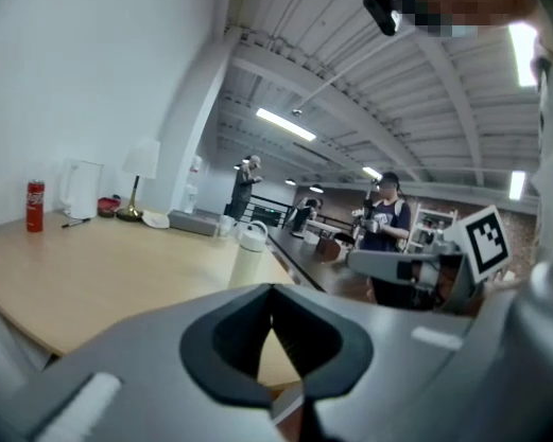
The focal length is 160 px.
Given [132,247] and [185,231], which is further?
[185,231]

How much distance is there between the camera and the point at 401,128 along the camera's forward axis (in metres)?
2.203

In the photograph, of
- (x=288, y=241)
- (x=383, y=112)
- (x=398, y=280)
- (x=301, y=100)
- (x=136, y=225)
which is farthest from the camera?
(x=301, y=100)

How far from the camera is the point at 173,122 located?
116.7 centimetres

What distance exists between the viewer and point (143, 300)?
0.851 ft

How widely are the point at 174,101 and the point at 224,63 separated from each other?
0.767 metres

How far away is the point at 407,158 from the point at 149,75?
4257 mm

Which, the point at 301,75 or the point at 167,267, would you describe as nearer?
the point at 167,267

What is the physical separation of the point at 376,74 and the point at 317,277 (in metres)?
2.450

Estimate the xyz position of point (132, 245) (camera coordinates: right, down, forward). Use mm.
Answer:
(-469, 91, 411)

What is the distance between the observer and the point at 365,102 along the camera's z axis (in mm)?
1961

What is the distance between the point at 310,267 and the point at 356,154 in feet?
14.358

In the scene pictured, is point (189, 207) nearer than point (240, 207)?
Yes

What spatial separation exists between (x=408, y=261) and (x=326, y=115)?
135.68 inches

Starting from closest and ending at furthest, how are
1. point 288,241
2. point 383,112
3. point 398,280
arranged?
point 398,280
point 288,241
point 383,112

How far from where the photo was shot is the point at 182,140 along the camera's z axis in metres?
1.258

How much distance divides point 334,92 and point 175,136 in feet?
7.396

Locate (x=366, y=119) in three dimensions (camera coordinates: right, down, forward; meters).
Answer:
(1.549, -1.676, 2.185)

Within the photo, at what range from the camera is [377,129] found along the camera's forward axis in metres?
2.312

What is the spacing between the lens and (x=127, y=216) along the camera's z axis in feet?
1.769

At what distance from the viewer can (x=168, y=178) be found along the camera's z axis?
1.300 meters

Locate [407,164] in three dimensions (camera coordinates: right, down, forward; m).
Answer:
(2.868, -1.156, 2.822)

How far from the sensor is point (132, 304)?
9.18 inches
